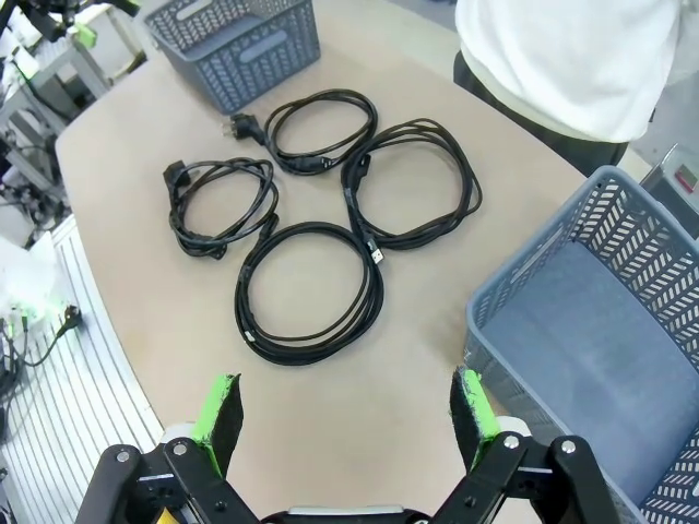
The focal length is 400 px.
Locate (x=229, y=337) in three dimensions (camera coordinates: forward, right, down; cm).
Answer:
(43.1, -13.6, 7.6)

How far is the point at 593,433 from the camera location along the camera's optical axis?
0.324m

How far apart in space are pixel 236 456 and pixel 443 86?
1.864 feet

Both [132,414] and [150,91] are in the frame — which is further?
[150,91]

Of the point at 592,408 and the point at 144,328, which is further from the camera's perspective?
the point at 144,328

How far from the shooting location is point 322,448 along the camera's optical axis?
368 millimetres

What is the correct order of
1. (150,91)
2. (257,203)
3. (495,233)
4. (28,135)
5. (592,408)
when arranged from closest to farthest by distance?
(592,408)
(495,233)
(257,203)
(150,91)
(28,135)

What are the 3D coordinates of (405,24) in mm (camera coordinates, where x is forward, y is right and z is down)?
(1741, 288, -1266)

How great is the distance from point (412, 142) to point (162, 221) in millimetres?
364

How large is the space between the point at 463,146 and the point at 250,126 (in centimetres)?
30.0

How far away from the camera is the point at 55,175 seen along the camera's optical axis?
60.98 inches

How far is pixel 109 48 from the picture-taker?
1.182 meters

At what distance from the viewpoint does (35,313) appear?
62.9cm

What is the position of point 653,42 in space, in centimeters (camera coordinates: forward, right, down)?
(29.8, 35.1, -26.4)

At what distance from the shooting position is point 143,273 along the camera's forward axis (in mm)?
485

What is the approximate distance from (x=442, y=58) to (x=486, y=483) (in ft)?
6.126

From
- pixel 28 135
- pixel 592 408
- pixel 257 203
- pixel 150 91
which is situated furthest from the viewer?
pixel 28 135

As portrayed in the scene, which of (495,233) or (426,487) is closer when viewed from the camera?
(426,487)

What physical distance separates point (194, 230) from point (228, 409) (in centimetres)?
42.0

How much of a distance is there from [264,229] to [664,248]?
0.442m

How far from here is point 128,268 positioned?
493mm

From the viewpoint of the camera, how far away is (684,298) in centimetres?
30.0

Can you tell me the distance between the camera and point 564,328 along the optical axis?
374mm
